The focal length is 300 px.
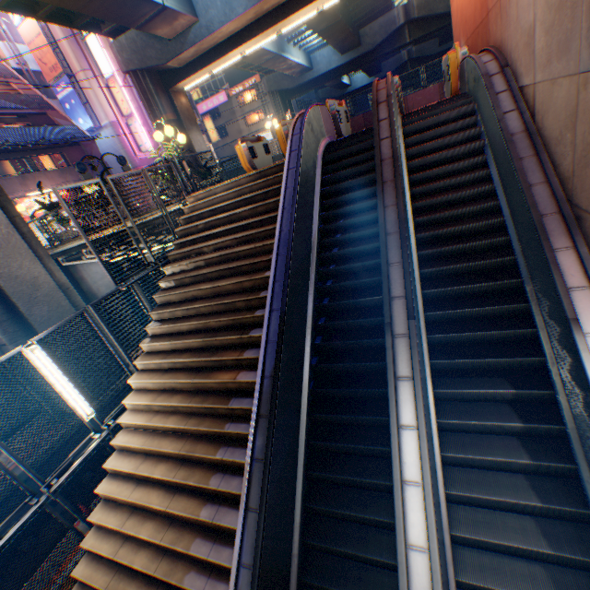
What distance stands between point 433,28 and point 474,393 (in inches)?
1545

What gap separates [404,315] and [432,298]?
4.59 feet

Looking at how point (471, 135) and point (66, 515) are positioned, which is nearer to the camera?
point (471, 135)

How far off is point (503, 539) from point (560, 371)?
6.85 ft

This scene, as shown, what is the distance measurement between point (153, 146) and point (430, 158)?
3665cm

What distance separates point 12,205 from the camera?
36.9 feet

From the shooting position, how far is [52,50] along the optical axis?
26797 mm

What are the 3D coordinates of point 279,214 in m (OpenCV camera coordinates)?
(-0.31, -1.63, 5.95)

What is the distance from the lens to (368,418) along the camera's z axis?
15.1 feet

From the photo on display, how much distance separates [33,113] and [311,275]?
32.6 m

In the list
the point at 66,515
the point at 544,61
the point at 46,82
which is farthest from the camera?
the point at 46,82

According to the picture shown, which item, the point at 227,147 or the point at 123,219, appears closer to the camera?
the point at 123,219

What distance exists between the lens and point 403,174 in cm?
606

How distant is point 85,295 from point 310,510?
15.5 m

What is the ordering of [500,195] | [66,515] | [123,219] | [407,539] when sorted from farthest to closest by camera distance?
[66,515] > [123,219] > [500,195] > [407,539]

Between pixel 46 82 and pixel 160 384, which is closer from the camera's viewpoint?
pixel 160 384

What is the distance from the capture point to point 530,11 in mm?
4289

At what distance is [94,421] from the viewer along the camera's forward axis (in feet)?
40.6

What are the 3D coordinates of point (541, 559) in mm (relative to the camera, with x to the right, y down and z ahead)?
(2758, 2953, 3299)

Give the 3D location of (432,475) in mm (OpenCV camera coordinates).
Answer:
(1561, 2042, 3342)

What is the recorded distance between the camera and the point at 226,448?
5137 mm

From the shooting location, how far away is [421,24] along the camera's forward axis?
2947 cm

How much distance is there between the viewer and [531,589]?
10.5 ft
